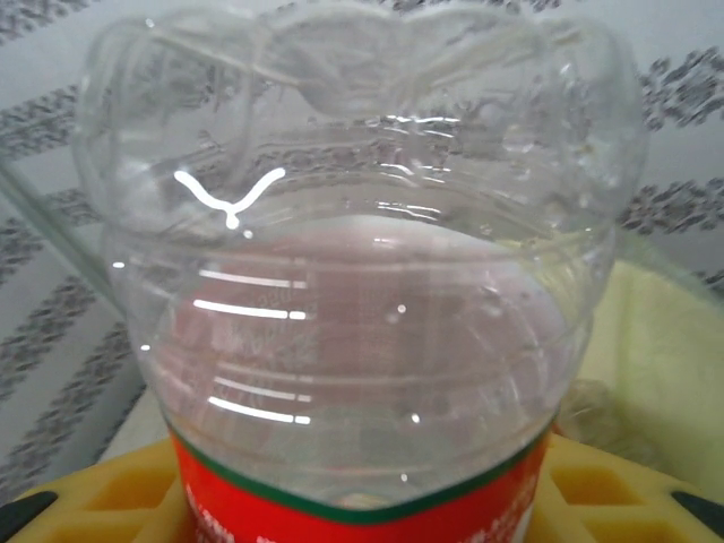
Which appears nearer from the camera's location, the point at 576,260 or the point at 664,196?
the point at 576,260

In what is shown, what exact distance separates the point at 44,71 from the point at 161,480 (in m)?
0.687

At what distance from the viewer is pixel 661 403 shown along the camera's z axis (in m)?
0.366

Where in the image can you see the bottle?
[351,284]

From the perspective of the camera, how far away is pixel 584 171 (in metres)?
0.305

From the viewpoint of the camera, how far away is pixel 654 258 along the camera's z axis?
326 millimetres

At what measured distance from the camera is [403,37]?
273mm

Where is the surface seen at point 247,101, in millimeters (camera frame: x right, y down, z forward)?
(-70, -107, 271)

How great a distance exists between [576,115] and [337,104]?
16.5 centimetres

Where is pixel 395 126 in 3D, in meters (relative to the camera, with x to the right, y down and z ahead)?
(0.020, -0.092, 0.271)

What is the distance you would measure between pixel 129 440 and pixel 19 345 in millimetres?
242

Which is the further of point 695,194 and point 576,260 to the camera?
point 695,194

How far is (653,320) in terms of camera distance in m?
0.338

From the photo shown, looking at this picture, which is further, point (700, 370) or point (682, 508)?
point (700, 370)

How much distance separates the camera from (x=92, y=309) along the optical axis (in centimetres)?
85.0

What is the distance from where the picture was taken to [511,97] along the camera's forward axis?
28.5 centimetres

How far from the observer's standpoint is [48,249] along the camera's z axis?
779mm

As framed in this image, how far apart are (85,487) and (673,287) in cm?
35.5
